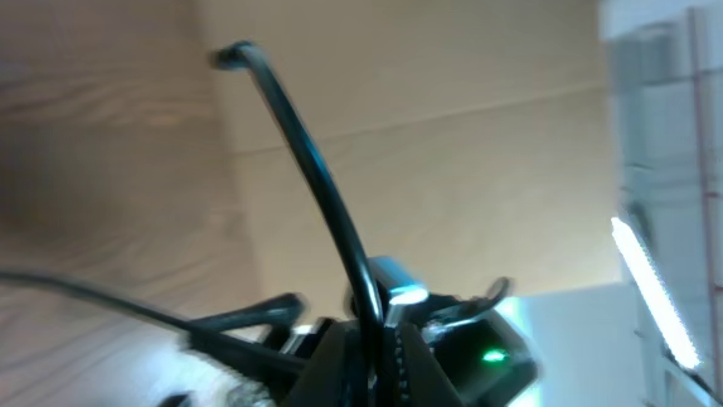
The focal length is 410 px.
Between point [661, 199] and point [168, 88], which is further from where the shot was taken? point [661, 199]
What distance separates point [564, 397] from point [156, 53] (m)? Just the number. 3.53
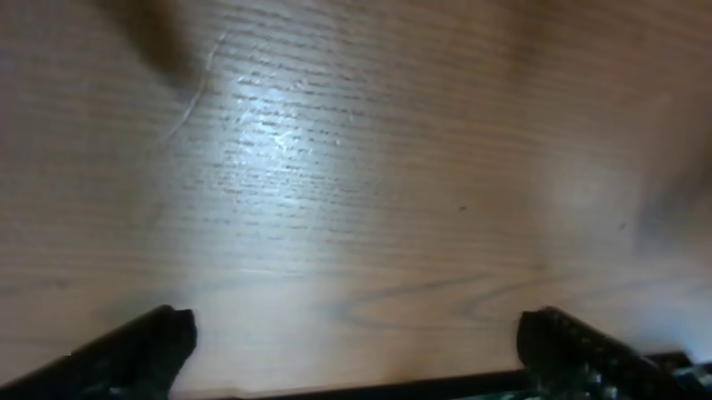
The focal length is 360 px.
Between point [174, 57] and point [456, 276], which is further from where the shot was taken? point [456, 276]
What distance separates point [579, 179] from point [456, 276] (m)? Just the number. 0.09
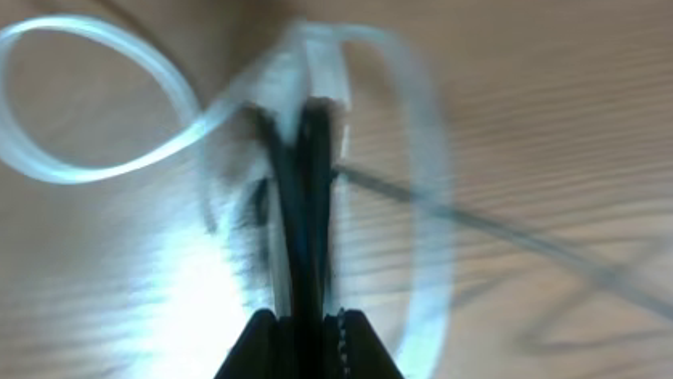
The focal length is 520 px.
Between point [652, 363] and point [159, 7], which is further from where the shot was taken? point [652, 363]
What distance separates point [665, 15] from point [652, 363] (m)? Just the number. 0.21
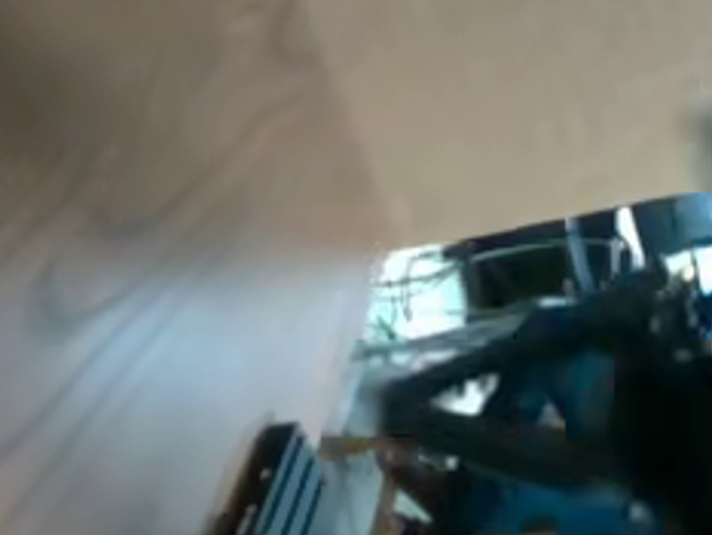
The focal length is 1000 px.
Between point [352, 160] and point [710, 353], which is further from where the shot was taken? point [352, 160]
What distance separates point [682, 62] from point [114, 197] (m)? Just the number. 0.51
